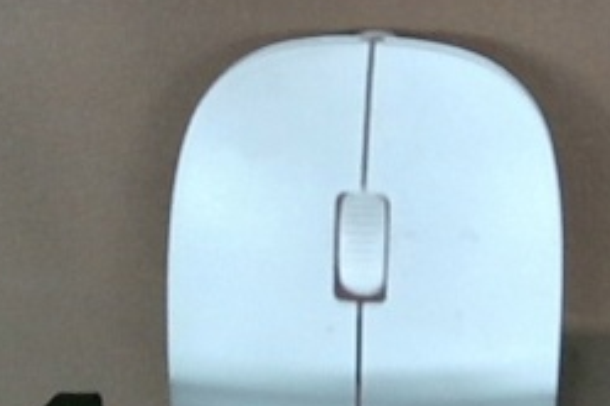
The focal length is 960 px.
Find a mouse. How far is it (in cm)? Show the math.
Position in the image: (362, 284)
Edges: (168, 340), (559, 340)
Size in pixels = 559 - 168 = 391 px
Actual size ≈ 5.5 cm
Distance from the camera = focal length × actual size / size in pixels = 960 × 5.5 / 391 = 13.5 cm
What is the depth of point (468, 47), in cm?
14.1
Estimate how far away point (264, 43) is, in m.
0.143
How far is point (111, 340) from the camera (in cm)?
16.2
